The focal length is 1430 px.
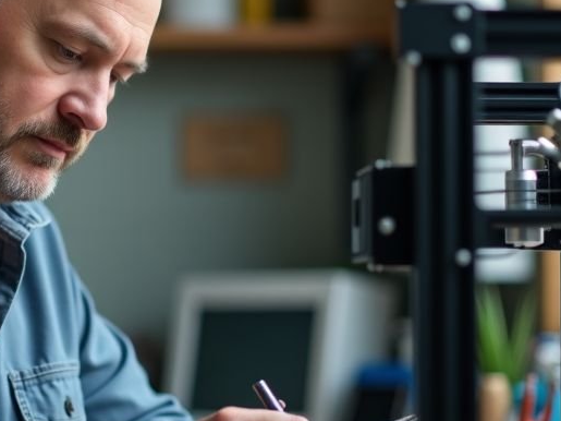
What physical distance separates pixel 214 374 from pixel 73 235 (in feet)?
1.81

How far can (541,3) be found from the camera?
2557 mm

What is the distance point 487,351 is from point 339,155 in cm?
87

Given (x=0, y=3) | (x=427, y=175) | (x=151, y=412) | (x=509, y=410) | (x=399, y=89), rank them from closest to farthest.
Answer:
1. (x=427, y=175)
2. (x=0, y=3)
3. (x=151, y=412)
4. (x=509, y=410)
5. (x=399, y=89)

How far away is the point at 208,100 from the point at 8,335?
5.86 ft

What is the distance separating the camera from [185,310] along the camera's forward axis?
2873 millimetres

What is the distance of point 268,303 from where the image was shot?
283 centimetres

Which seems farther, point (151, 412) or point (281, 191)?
point (281, 191)

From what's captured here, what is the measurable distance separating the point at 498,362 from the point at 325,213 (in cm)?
86

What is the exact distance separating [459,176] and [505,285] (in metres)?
2.00

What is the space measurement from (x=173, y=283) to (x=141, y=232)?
14 cm

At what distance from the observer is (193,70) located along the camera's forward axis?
10.6ft

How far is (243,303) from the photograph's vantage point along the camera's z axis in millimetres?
2853

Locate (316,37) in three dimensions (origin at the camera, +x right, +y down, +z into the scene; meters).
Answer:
(0.08, -0.37, 3.05)

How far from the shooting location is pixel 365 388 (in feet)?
8.80

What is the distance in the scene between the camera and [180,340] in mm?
2847

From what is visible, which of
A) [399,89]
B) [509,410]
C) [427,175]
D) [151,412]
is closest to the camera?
[427,175]

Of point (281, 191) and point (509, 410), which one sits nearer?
point (509, 410)

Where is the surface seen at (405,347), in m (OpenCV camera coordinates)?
(0.25, 0.27, 2.86)

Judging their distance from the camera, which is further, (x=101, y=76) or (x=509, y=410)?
(x=509, y=410)

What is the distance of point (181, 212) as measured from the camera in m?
3.21

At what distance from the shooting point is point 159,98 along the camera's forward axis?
3206mm

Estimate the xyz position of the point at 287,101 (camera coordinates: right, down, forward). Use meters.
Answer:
(0.01, -0.25, 3.25)
